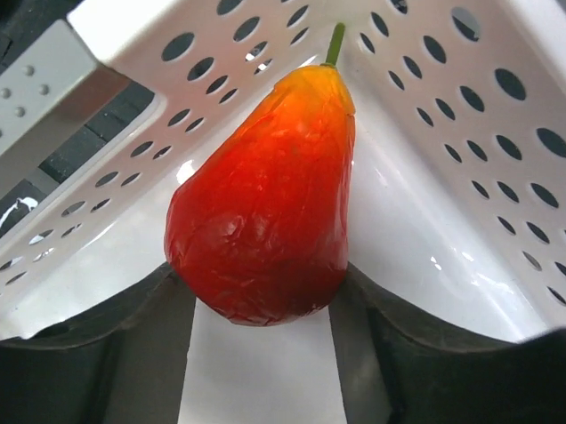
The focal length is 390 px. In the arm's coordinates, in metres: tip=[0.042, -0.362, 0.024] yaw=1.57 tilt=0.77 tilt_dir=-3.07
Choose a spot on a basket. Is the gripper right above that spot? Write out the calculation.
Basket: at (501, 207)
Spot straight below the gripper: (261, 261)
Offset right in the image ≈ 0.077 m
Offset up in the image ≈ 0.024 m
Image right, in the arm's axes = (cos(yaw), sin(yaw)) = (cos(1.57), sin(1.57)) = (0.001, 1.000)
Image up, in the arm's axes = (-sin(yaw), cos(yaw)) = (-1.000, 0.001)
Move = offset right × image right + offset up × image up = 0.077 × (0.001, 1.000) + 0.024 × (-1.000, 0.001) = (-0.024, 0.077) m
Target = tip + move = (0.042, -0.362) + (-0.024, 0.077) = (0.018, -0.285) m
Distance to move = √((-0.024)² + 0.077²) = 0.081 m
Lined up (within 0.02 m)? 0.081 ≥ 0.02, so no
